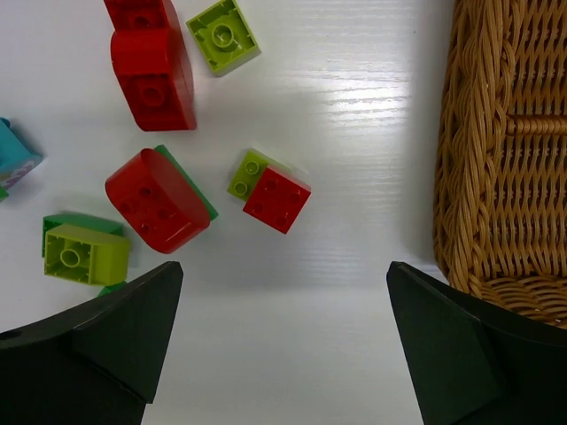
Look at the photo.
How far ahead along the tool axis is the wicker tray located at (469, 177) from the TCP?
About 5.1 cm

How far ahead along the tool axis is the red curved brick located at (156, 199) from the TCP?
About 6.1 cm

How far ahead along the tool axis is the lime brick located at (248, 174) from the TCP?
About 8.9 cm

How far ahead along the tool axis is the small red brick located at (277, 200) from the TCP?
About 6.5 cm

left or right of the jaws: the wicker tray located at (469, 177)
Right

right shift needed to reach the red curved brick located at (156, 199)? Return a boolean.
False

